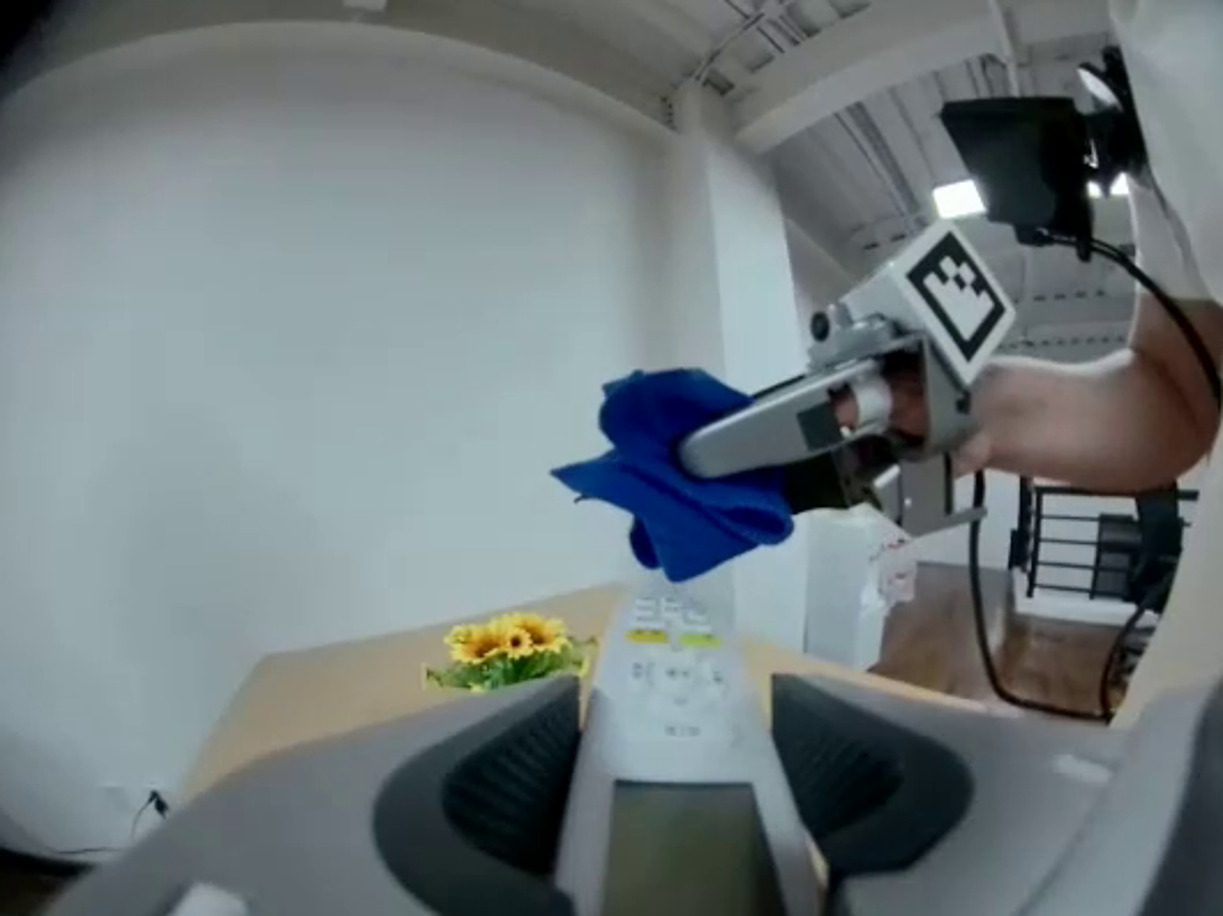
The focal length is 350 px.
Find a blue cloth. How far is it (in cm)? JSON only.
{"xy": [695, 524], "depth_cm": 15.9}
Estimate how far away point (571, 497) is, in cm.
100.5
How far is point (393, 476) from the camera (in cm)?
71.3
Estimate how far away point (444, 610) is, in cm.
79.8
